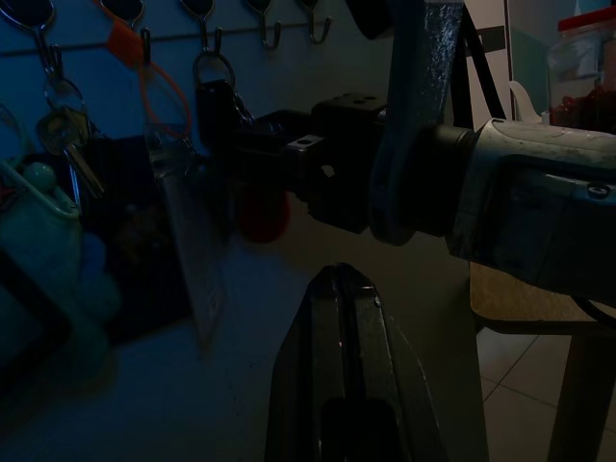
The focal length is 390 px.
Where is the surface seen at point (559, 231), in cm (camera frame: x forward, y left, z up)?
(11.7, -7.7, 0.1)

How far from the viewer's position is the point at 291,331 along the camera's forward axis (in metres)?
0.085

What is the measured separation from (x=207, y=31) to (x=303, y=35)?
73 mm

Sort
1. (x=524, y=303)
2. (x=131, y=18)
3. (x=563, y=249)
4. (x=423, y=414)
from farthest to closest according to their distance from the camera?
(x=524, y=303) > (x=131, y=18) > (x=563, y=249) > (x=423, y=414)

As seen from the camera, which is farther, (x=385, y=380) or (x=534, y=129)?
(x=534, y=129)

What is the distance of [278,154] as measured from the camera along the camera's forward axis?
0.559 ft

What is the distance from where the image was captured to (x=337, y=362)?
73 mm

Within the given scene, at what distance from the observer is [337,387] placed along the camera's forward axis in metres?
0.069

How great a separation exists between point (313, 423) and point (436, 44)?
11.5 centimetres

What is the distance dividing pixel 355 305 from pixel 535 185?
7.5 cm

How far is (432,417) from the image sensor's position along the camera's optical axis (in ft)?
0.220

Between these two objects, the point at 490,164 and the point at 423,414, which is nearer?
the point at 423,414

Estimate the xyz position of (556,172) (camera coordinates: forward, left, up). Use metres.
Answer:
(0.115, -0.075, 0.019)

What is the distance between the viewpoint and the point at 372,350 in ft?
0.247

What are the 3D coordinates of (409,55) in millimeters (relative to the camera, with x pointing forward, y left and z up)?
(120, -32, 56)

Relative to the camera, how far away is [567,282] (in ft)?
0.401

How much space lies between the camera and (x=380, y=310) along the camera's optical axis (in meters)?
0.084

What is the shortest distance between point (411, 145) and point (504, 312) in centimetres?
34.5

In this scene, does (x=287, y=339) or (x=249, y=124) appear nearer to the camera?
(x=287, y=339)

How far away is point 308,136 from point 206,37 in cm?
9.8

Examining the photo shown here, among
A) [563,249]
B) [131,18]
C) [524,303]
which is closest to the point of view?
[563,249]

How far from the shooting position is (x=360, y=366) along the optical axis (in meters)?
0.072

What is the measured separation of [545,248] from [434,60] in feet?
0.230
